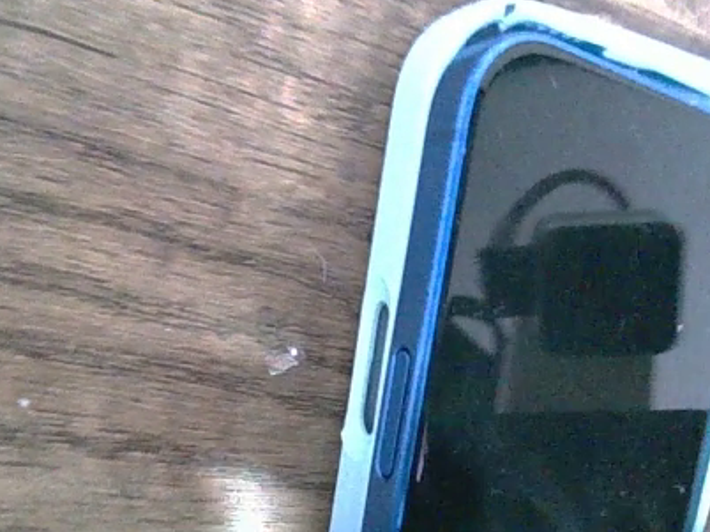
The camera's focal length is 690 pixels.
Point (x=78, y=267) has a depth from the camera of 8.8 cm.
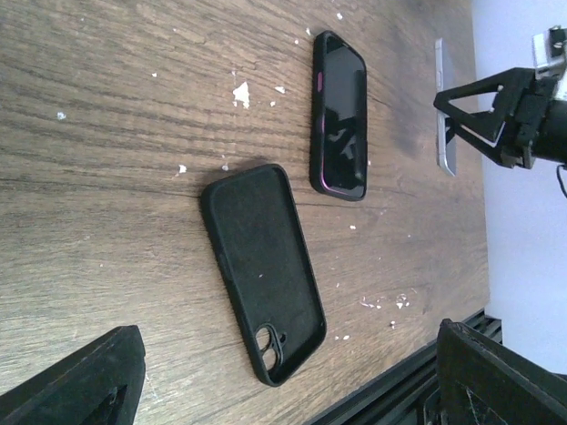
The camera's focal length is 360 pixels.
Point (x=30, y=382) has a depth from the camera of 6.3 cm.
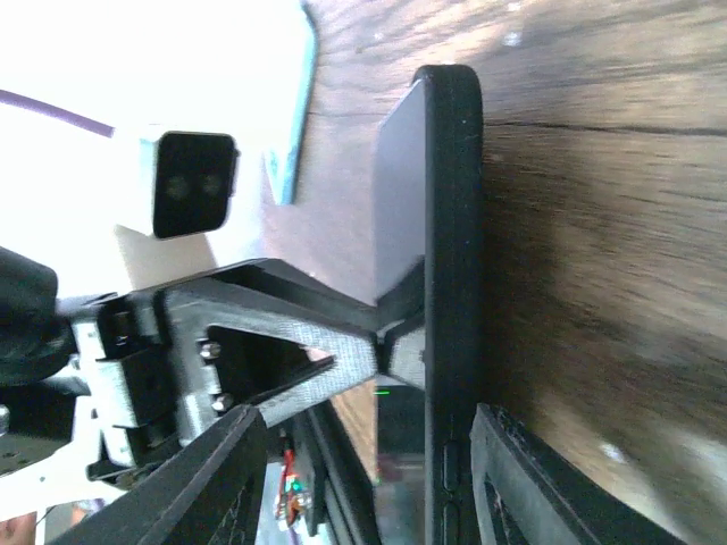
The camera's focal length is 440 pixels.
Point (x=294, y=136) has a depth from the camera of 34.3 cm.
